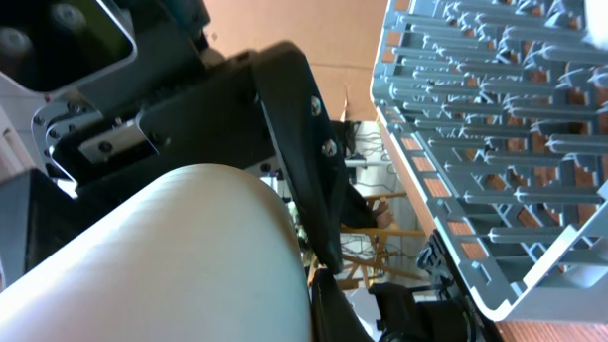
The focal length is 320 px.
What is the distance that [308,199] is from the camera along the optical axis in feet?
0.321

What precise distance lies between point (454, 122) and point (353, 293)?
0.286m

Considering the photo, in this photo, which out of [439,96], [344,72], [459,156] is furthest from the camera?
[344,72]

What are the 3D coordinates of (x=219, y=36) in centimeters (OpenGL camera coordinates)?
(-19.0, 30.2, -71.8)

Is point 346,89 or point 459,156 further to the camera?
point 346,89

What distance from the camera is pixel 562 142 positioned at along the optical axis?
0.771 feet

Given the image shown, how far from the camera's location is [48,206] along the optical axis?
11.9 cm

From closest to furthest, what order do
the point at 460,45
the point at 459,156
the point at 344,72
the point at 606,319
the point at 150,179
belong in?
the point at 150,179
the point at 606,319
the point at 460,45
the point at 459,156
the point at 344,72

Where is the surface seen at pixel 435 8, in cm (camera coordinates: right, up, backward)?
(22.3, 27.5, -53.6)

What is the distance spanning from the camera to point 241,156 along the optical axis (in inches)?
5.77

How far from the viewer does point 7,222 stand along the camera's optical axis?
110 mm

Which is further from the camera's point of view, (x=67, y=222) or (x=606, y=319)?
(x=606, y=319)

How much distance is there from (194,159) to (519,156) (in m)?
0.311

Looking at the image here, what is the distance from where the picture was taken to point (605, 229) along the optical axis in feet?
0.682

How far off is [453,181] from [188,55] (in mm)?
404

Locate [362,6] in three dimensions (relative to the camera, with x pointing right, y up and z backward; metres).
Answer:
(0.127, 0.360, -0.696)

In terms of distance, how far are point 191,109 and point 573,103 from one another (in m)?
0.369

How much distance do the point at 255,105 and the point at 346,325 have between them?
0.097 meters

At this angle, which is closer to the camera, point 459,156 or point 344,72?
point 459,156

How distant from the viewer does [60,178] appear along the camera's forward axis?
142 mm

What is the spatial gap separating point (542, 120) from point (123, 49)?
1.209 feet

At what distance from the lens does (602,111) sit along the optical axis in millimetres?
280

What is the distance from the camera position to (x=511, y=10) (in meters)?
0.376
